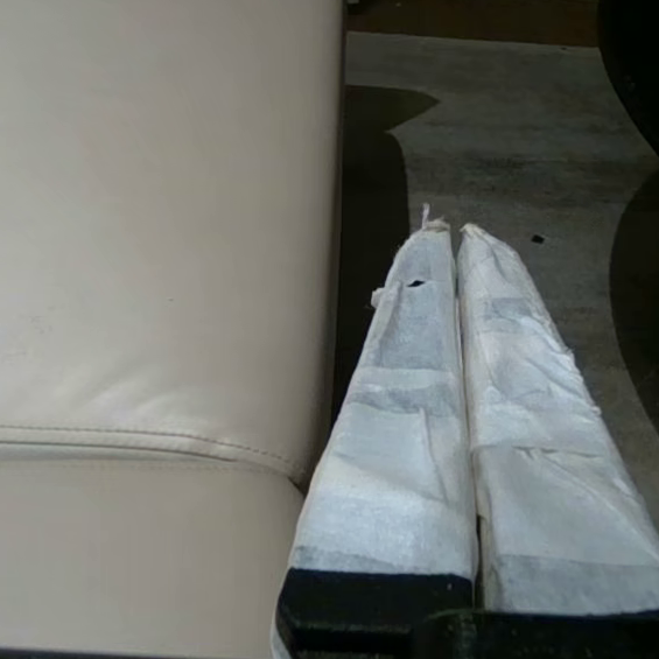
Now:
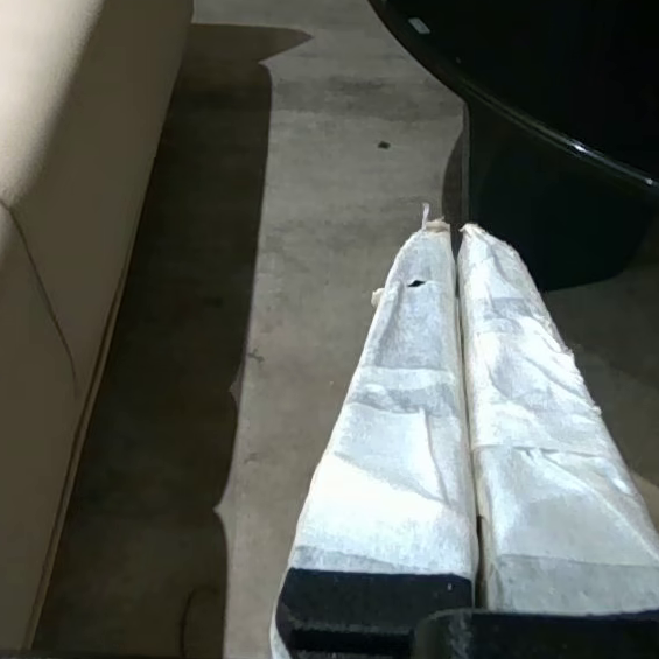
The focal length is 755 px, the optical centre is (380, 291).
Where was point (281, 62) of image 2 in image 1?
[410, 132]
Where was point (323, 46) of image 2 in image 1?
[452, 112]
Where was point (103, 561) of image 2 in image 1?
out of view
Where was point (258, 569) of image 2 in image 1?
out of view
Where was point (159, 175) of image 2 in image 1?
hidden
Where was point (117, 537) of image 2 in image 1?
out of view
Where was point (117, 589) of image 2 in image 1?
out of view
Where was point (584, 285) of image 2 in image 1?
out of view
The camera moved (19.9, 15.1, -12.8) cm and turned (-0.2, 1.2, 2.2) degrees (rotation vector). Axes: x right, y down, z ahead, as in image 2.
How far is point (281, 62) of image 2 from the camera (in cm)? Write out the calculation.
In image 1: (410, 132)
Lens distortion: small
With the camera's turn undone = (410, 132) rotated by (0.2, -1.2, -2.2) degrees = (388, 129)
Parallax in x = 388 - 281 = 107 px
Pixels from centre = 388 - 380 = 8 px
Depth = (focal length * move right - pixels from centre * move ahead) / parallax = (755 * 19.9 - 8 * (-12.8)) / 107 = (15024.5 - (-102.4)) / 107 = 15126.9 / 107 = 141.4 cm
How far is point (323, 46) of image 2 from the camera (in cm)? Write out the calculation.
In image 1: (452, 112)
Lens distortion: small
With the camera's turn undone = (452, 112) rotated by (0.2, -1.2, -2.2) degrees = (429, 107)
Parallax in x = 429 - 323 = 106 px
Pixels from centre = 429 - 380 = 49 px
Depth = (focal length * move right - pixels from centre * move ahead) / parallax = (755 * 19.9 - 49 * (-12.8)) / 106 = (15024.5 - (-627.2)) / 106 = 15651.7 / 106 = 147.7 cm
